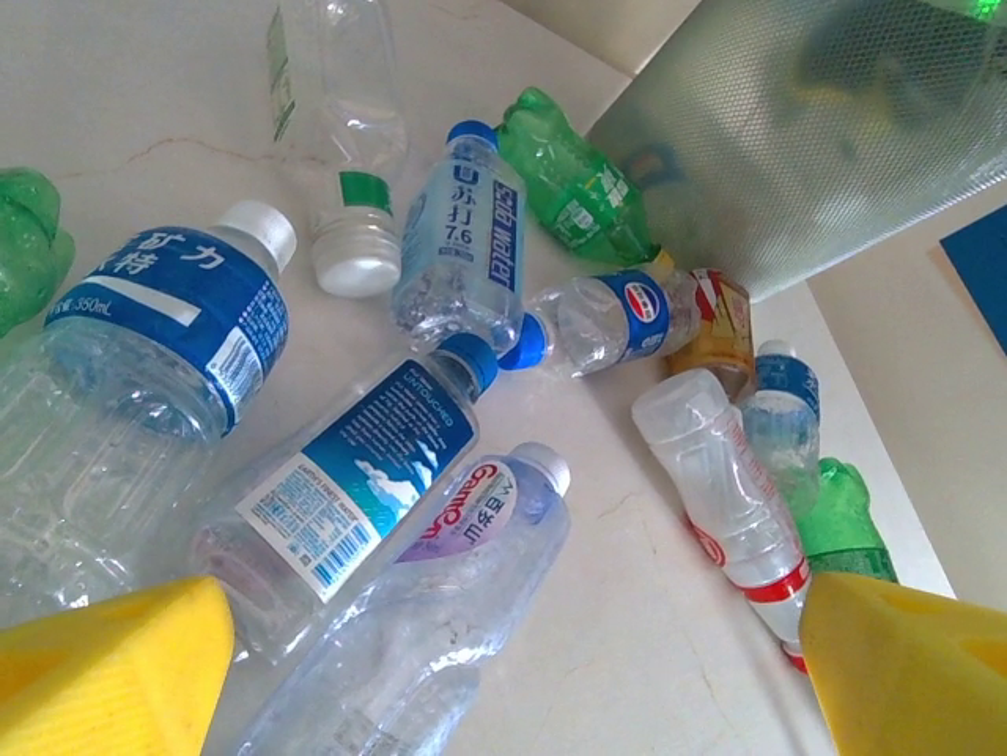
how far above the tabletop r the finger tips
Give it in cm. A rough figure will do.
16 centimetres

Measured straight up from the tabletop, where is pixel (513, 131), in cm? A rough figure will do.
4 centimetres

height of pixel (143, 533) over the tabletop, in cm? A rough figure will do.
5 centimetres

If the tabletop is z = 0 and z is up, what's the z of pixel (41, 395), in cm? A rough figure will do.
5 centimetres

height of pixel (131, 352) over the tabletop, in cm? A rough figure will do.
6 centimetres

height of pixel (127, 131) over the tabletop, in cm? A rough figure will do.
0 centimetres

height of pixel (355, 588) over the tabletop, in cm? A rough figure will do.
5 centimetres

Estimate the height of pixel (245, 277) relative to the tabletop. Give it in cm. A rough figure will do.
6 centimetres

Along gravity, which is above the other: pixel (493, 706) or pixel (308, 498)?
Pixel (308, 498)

